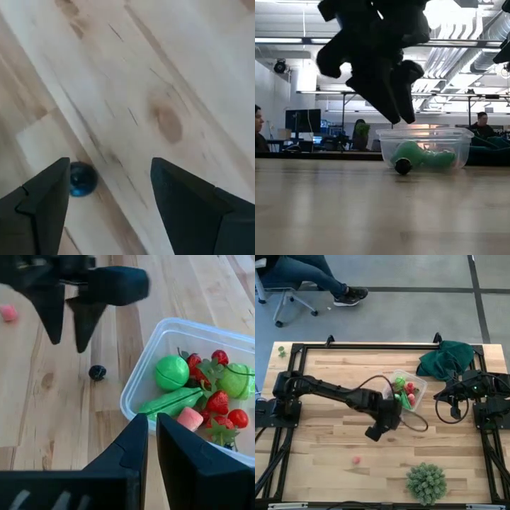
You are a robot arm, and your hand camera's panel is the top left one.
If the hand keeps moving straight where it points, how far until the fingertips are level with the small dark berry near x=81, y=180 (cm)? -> 4.7 cm
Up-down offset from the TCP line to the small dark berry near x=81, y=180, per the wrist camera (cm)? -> Down 3.6 cm
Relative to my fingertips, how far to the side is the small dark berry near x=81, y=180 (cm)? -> Left 2.0 cm
